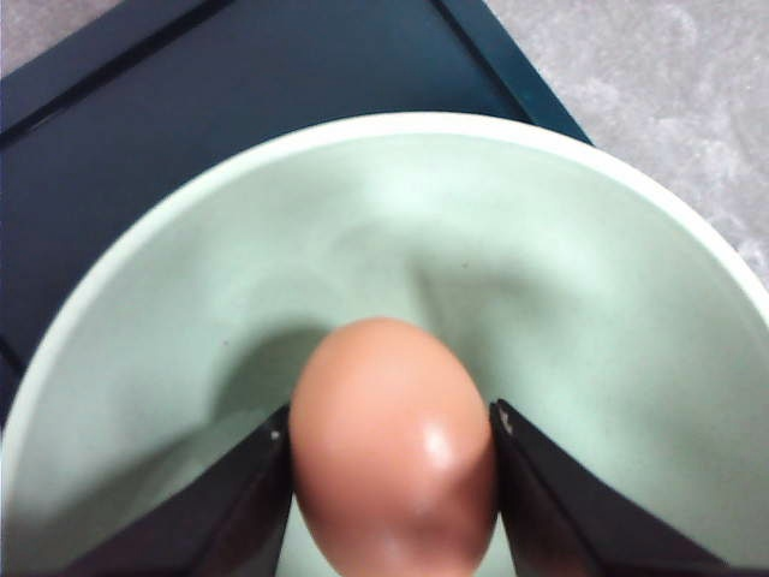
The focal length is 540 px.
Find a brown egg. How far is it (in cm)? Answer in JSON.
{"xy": [391, 429], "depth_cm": 10.0}
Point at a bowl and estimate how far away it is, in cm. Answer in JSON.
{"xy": [594, 305], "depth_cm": 12.4}
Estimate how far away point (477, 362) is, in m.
0.142
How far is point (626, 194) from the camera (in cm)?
9.6
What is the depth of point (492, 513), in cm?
10.5
